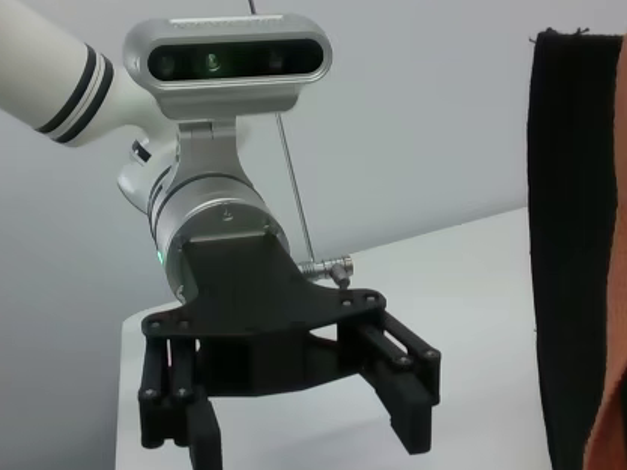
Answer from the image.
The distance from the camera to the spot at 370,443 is 0.508 m.
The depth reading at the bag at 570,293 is 0.336 m.
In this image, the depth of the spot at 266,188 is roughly 0.920 m.
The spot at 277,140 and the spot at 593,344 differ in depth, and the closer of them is the spot at 593,344.
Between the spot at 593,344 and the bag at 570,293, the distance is 0.021 m.
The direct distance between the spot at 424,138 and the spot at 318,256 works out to 0.164 m.
